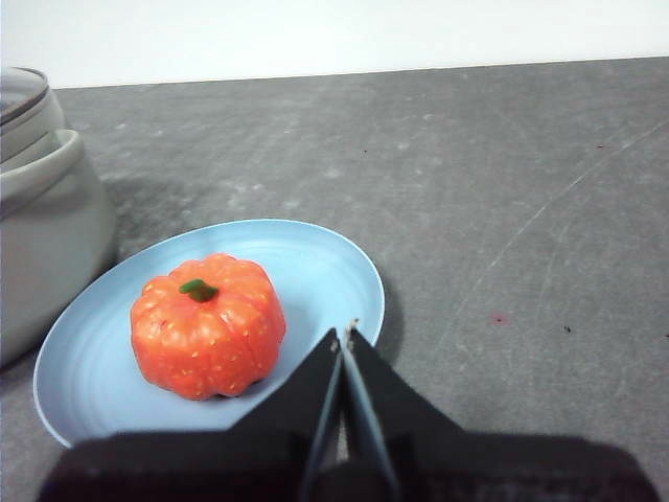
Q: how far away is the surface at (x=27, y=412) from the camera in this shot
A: 268 mm.
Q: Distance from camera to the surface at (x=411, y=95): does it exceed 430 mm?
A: Yes.
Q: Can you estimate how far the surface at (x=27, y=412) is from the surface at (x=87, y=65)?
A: 782 mm.
